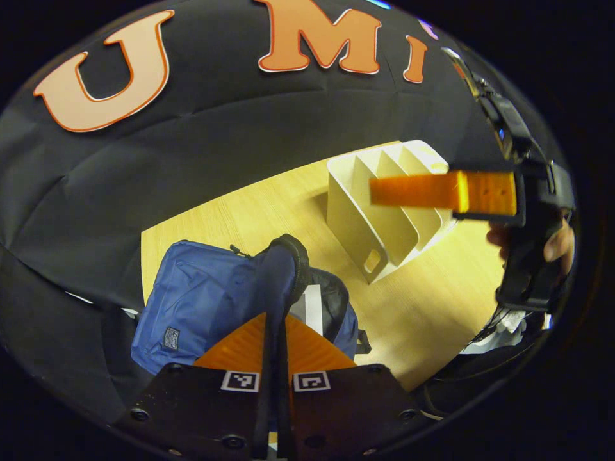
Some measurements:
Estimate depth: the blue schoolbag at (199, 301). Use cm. 30.2 cm.
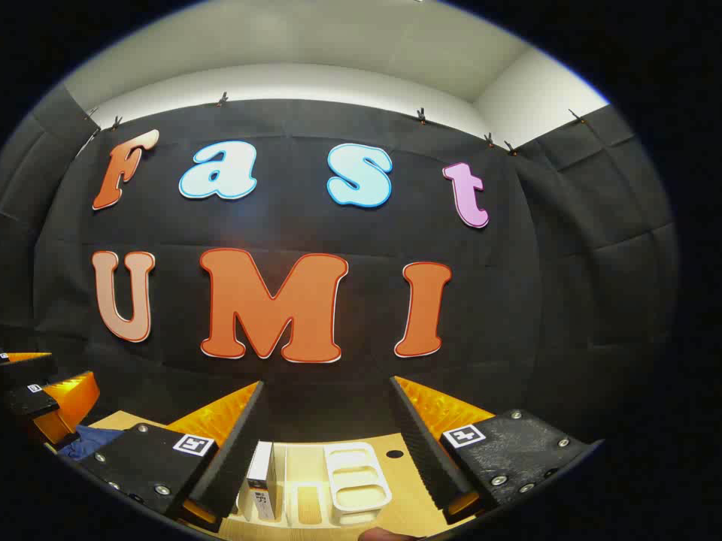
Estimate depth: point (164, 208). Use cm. 47.1 cm.
